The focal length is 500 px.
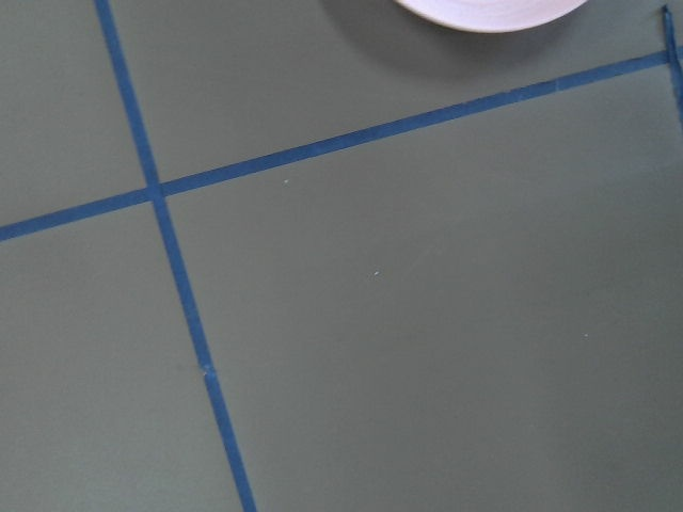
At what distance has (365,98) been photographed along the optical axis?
1.198 ft

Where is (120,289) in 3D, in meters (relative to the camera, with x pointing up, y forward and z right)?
(-0.022, 0.362, -0.162)

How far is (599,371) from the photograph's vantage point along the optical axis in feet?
1.288

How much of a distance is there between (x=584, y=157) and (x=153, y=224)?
327 millimetres

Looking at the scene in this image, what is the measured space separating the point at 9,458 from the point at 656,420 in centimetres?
50.2

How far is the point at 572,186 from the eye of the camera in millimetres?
381

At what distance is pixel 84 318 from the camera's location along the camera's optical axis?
36.1cm

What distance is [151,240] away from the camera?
36.1 cm

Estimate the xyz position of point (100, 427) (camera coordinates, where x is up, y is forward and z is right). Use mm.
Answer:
(-125, 368, -179)

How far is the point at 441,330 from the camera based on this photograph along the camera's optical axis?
381 millimetres

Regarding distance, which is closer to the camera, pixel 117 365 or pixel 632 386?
pixel 117 365

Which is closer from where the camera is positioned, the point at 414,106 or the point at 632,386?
the point at 414,106

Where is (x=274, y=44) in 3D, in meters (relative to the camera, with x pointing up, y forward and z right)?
(0.155, 0.358, -0.048)

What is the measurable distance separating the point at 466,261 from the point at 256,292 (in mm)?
161

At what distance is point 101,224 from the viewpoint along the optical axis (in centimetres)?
35.8

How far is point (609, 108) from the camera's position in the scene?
1.242 feet

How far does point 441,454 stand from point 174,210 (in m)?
0.276

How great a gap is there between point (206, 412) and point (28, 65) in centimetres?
27.9

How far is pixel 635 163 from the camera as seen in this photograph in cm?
38.3

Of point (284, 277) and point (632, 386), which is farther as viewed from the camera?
point (632, 386)

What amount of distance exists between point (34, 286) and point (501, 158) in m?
0.356
